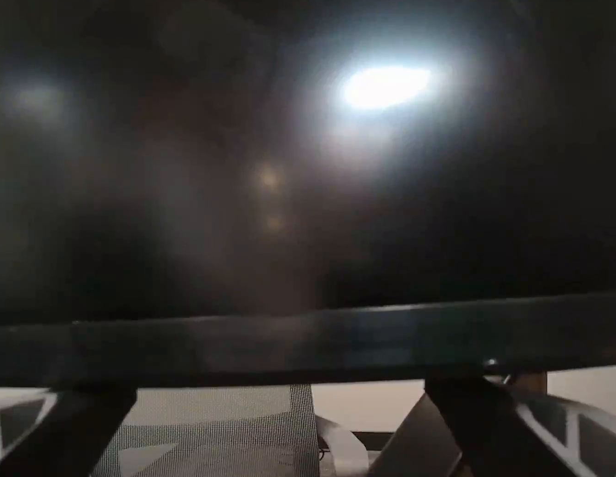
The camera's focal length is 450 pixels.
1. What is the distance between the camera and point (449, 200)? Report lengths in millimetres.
85 millimetres
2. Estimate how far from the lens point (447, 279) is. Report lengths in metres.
0.083 metres
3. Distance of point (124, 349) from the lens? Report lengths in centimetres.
8.4 centimetres
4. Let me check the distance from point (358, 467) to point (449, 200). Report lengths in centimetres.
74.7 centimetres
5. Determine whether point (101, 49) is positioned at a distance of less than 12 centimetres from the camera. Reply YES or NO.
YES
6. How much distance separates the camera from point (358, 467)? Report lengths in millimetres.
720 millimetres
